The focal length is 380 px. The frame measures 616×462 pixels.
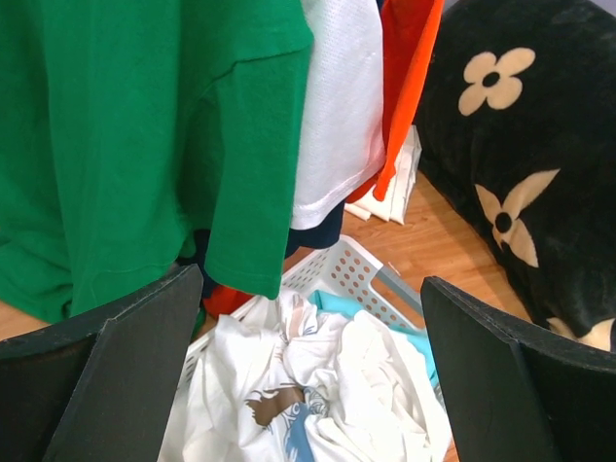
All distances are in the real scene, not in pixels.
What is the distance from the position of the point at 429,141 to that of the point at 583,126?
24.4cm

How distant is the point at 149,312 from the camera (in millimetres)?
104

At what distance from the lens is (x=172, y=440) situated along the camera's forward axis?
322 millimetres

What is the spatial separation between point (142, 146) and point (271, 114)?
80mm

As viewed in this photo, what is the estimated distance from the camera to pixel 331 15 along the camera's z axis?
0.566 feet

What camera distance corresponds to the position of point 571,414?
62 mm

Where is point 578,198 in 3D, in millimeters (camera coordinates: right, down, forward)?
(339, -40, 468)

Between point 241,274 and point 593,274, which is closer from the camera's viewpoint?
point 241,274

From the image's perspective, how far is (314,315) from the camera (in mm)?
372

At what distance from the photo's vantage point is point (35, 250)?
1.201ft

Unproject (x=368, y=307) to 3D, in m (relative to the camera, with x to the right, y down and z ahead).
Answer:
(0.074, 0.094, 0.465)

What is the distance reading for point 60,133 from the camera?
277mm

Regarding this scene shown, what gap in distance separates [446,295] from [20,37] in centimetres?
35.6

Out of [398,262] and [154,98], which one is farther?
[398,262]

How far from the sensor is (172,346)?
0.121 m

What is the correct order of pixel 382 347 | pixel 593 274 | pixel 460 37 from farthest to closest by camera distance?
1. pixel 460 37
2. pixel 593 274
3. pixel 382 347

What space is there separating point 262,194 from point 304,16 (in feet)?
0.311

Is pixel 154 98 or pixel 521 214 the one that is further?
pixel 521 214

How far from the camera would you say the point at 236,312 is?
0.352m

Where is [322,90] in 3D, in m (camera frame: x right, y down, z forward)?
(0.007, -0.070, 0.191)

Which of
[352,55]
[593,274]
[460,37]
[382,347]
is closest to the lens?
[352,55]

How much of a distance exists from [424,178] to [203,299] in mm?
480
